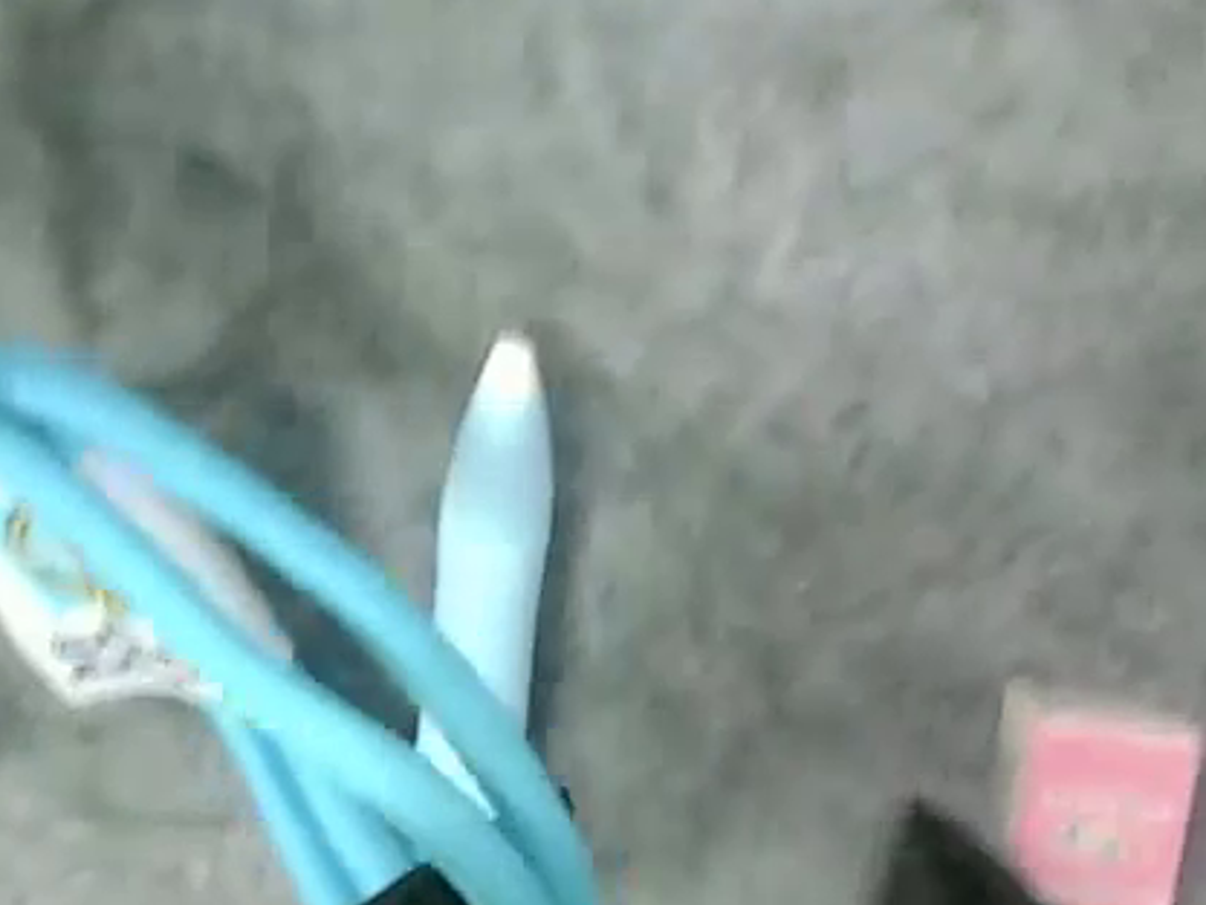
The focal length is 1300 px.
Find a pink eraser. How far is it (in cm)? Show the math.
Pixel: (1097, 828)
Opposite edges: (1002, 830), (1182, 863)
Size in pixels = √((1182 - 1002)² + (863 - 830)²) = 183 px
Real size ≈ 1.7 cm
Distance = focal length × real size / size in pixels = 1300 × 1.7 / 183 = 12.1 cm
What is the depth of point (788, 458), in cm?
13.5
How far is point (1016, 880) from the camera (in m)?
0.117
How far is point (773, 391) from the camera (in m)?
0.134
